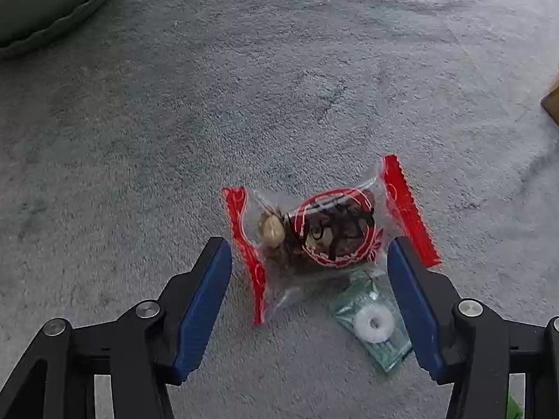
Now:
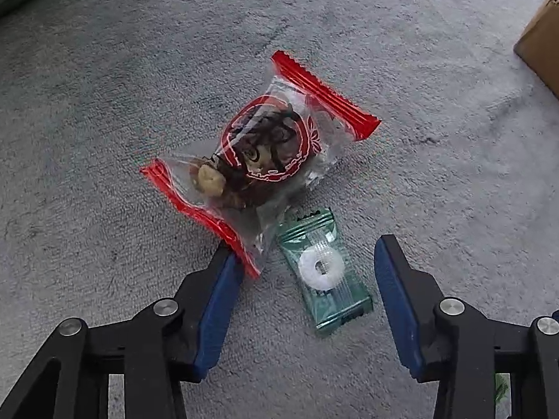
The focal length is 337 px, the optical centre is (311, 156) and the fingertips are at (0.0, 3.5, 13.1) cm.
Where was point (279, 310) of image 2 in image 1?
[349, 364]
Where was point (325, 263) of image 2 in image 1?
[377, 318]
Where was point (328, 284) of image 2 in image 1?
[382, 337]
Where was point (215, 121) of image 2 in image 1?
[286, 192]
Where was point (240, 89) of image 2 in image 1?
[307, 159]
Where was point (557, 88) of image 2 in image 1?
out of view
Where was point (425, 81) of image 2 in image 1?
[468, 145]
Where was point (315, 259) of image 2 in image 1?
[369, 316]
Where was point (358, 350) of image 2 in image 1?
[410, 392]
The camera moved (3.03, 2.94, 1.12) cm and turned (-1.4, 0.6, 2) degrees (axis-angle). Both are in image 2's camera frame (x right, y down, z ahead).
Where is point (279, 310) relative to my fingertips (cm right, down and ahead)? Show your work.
Same point in image 1: (349, 364)
Lens distortion: too large to triangulate
Depth ≈ 11.8 cm
Right of the camera ≈ -1.2 cm
Down from the camera ≈ 5.8 cm
Offset = (right, down, depth) - fingertips = (-1.2, 5.8, 11.8) - (0.0, 3.5, 13.1) = (-1.2, 2.3, -1.3) cm
Would closing now pinch that exact spot? no
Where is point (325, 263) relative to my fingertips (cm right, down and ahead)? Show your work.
Same point in image 1: (377, 318)
Lens distortion: too large to triangulate
Depth ≈ 12.3 cm
Right of the camera = (x - centre x) * depth / focal length = (325 - 311) * 12.3 / 337 = 0.5 cm
Down from the camera = (y - centre y) * depth / focal length = (263 - 156) * 12.3 / 337 = 3.9 cm
Offset = (right, down, depth) - fingertips = (0.5, 3.9, 12.3) - (0.0, 3.5, 13.1) = (0.5, 0.4, -0.8) cm
Would closing now pinch that exact spot? yes
